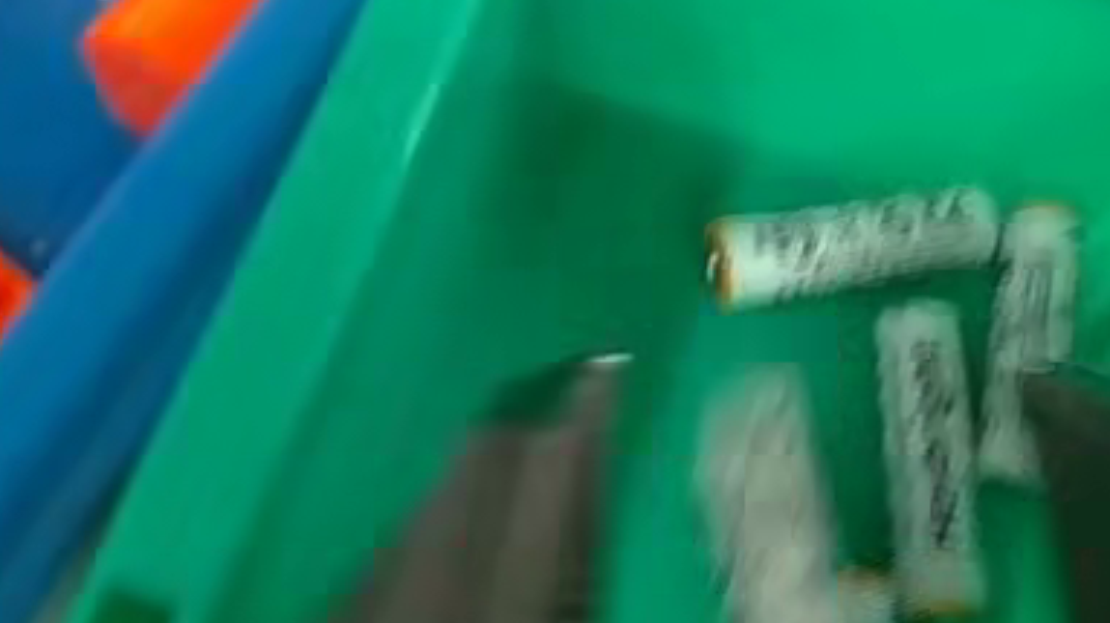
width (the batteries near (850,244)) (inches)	0.6
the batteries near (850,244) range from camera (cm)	18.8
